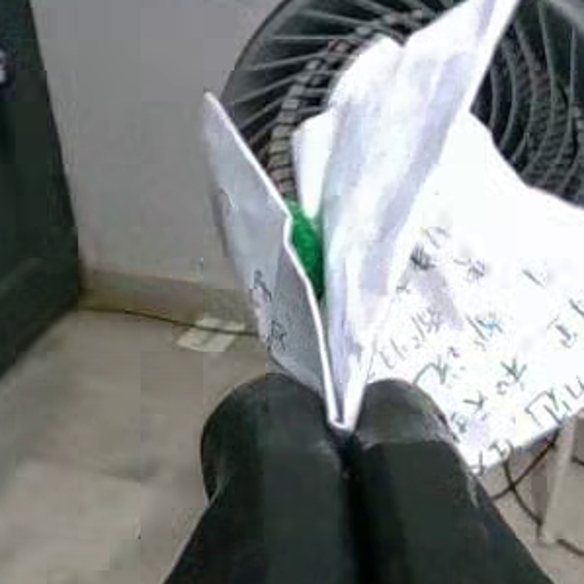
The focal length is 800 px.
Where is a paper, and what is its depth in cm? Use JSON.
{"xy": [481, 290], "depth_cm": 11.8}
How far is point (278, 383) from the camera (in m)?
0.090
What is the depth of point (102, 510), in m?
1.119
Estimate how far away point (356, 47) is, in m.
0.431
